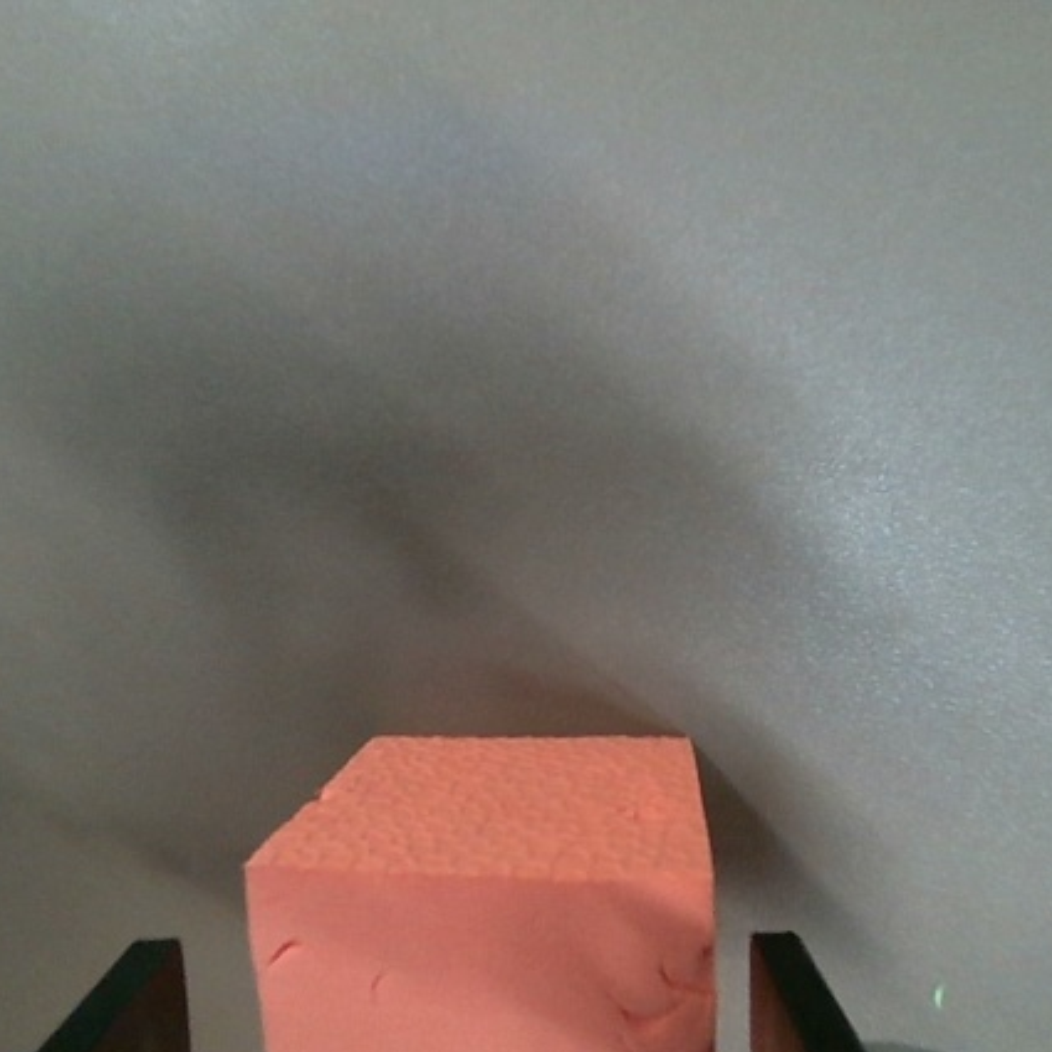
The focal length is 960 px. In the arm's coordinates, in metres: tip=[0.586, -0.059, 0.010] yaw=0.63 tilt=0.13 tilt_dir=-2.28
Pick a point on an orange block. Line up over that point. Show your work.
Orange block: pixel (481, 978)
Spot straight below the gripper: (470, 946)
Offset right in the image ≈ 0.011 m
Offset up in the image ≈ 0.023 m, ignoring height (the point only appears below the landing spot because of the viewpoint)
Image right, in the arm's axes = (cos(yaw), sin(yaw)) = (cos(0.63), sin(0.63)) = (0.808, 0.589)
Image up, in the arm's axes = (-sin(yaw), cos(yaw)) = (-0.589, 0.808)
Move = offset right * image right + offset up * image up = 0.011 * (0.808, 0.589) + 0.023 * (-0.589, 0.808) = (-0.005, 0.025) m
Goal = tip + move = (0.586, -0.059) + (-0.005, 0.025) = (0.581, -0.034) m
Length of the move = sqrt((-0.005)^2 + 0.025^2) = 0.025 m
Lined up already (within 0.02 m)? 0.025 >= 0.02, so no
